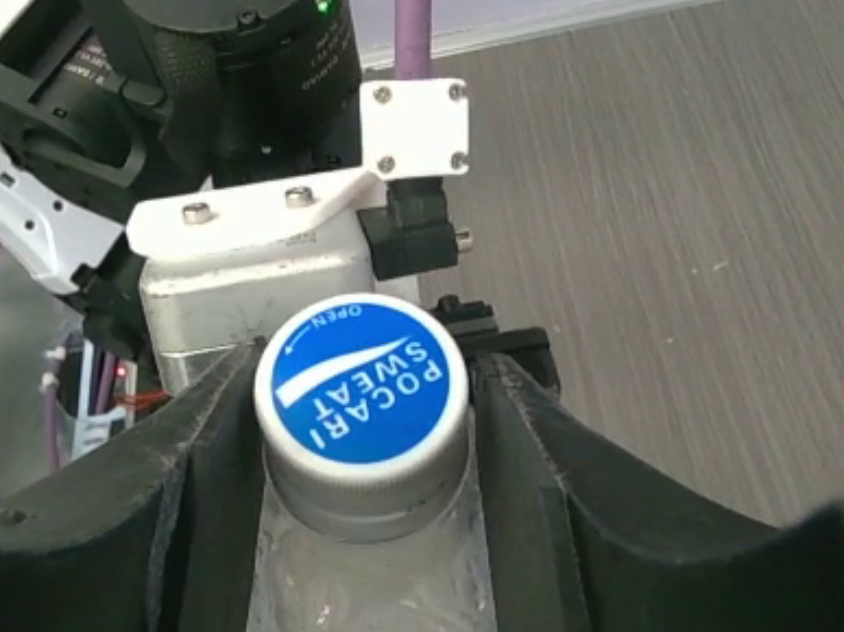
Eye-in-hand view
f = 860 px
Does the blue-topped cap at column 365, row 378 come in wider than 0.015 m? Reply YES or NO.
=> YES
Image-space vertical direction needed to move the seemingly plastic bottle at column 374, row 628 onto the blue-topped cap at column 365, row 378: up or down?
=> up
